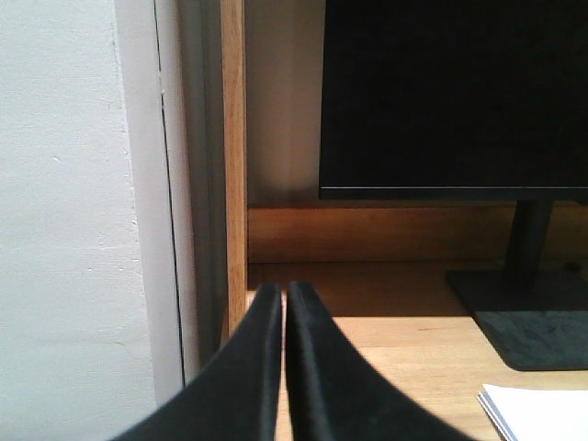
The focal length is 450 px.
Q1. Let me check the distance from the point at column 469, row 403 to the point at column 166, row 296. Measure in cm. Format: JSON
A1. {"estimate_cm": 30.1}

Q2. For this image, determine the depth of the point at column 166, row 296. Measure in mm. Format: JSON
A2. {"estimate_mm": 468}

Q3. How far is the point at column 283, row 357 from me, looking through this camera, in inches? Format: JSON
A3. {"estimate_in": 4.2}

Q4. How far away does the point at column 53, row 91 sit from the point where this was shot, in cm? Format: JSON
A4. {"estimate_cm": 33.5}

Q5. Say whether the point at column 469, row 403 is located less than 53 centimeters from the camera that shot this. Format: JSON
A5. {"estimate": true}

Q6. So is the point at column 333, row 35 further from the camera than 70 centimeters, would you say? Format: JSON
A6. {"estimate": false}

